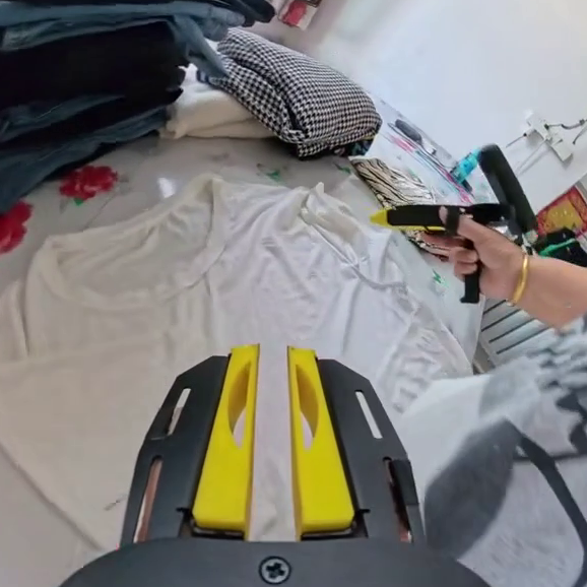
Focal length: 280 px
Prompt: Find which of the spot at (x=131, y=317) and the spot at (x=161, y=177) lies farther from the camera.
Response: The spot at (x=161, y=177).

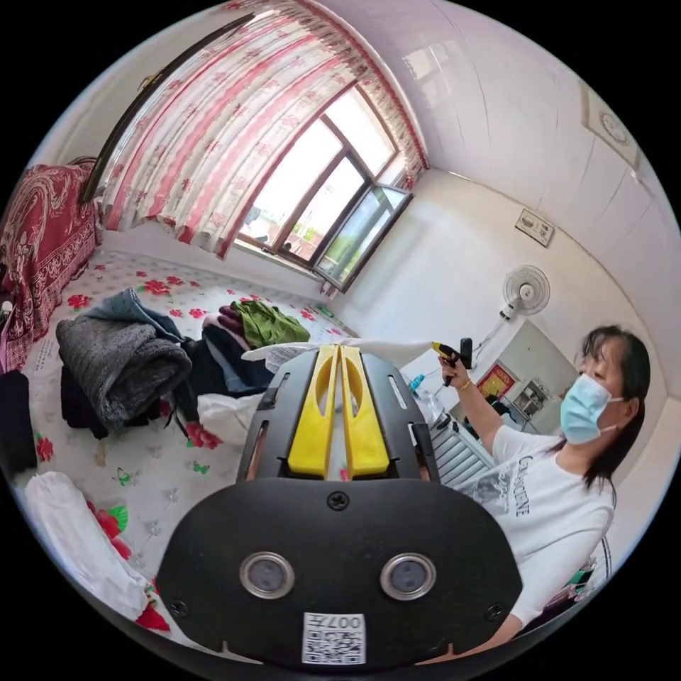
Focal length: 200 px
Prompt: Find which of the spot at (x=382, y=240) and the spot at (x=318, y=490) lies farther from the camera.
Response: The spot at (x=382, y=240).

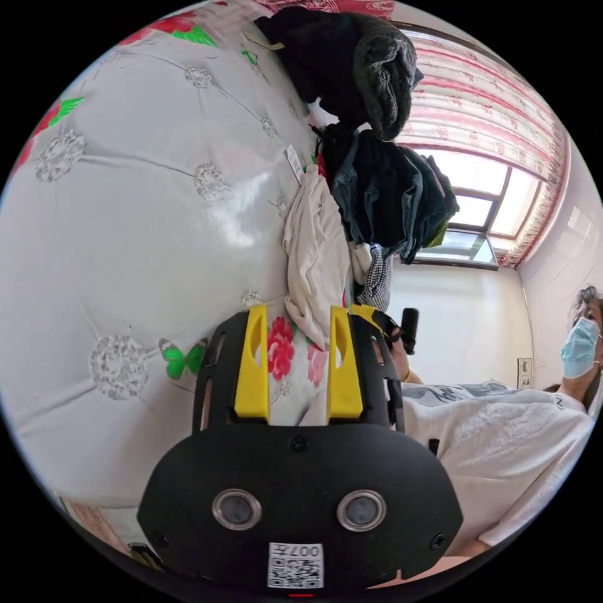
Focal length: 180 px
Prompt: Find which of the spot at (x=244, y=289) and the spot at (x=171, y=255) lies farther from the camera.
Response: The spot at (x=244, y=289).

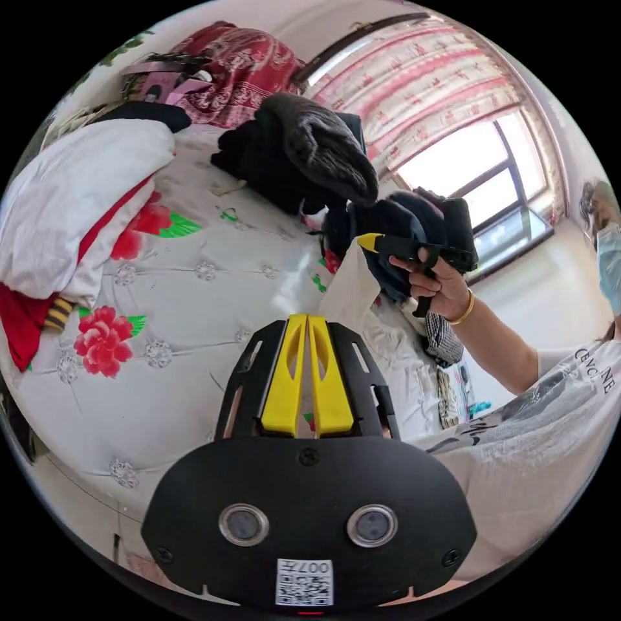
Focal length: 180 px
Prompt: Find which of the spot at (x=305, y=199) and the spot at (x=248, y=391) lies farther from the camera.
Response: The spot at (x=305, y=199).

